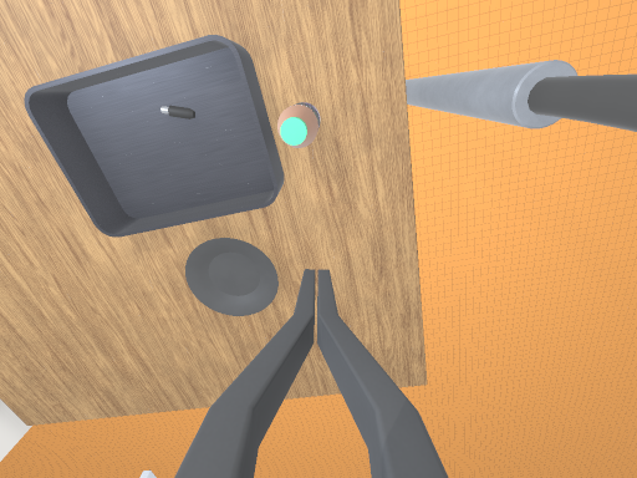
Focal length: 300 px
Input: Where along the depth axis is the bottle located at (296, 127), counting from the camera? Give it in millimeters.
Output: 339 mm
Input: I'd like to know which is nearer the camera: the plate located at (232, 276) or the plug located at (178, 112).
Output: the plug
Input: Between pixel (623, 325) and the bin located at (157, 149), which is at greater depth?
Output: pixel (623, 325)
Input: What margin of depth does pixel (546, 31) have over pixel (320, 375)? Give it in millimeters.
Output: 384 mm
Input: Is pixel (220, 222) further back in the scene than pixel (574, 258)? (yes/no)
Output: no
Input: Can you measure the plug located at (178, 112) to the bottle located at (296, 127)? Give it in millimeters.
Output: 236 mm
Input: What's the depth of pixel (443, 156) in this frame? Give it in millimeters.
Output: 1333 mm
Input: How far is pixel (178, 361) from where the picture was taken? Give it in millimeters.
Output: 733 mm
